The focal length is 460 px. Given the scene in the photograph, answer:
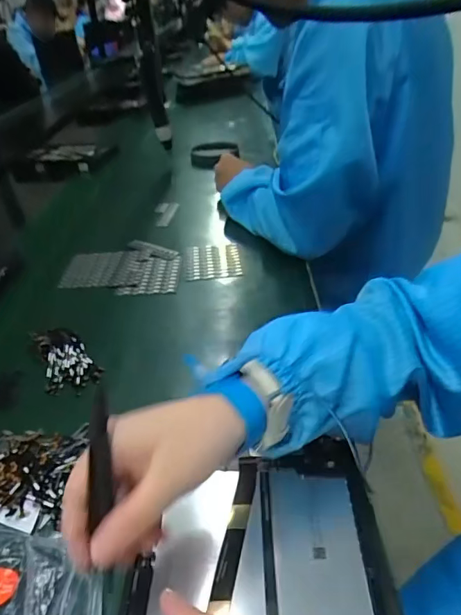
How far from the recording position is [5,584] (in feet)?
0.97

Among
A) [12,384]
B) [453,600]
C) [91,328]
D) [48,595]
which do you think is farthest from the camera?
[91,328]

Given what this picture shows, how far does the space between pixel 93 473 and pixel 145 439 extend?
0.03 m

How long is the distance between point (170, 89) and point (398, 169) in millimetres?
1379

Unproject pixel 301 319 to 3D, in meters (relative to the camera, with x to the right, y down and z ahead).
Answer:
(0.049, 0.009, 0.319)

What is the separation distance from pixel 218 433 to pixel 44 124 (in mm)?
2473

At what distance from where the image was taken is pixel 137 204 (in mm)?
1202

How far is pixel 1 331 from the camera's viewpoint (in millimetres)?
553

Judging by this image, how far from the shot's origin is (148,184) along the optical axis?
1143mm

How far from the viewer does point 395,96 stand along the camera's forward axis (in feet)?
1.75

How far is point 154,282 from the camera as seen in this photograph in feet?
2.09

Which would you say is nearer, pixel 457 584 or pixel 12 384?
pixel 457 584

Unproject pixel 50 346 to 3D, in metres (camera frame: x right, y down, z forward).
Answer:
(-0.205, 0.044, 0.514)

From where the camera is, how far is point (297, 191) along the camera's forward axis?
1.830 ft

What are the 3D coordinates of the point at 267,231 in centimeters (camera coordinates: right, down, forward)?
(5.3, -10.7, 65.9)

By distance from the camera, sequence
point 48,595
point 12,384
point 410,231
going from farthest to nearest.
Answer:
point 410,231
point 12,384
point 48,595

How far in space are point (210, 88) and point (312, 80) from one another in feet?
4.85

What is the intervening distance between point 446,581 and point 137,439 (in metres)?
0.34

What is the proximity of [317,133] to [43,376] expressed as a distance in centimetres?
41.1

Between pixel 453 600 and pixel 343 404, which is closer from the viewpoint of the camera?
pixel 343 404

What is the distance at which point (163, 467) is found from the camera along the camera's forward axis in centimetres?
24.0

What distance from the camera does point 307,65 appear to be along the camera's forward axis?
1.679 ft
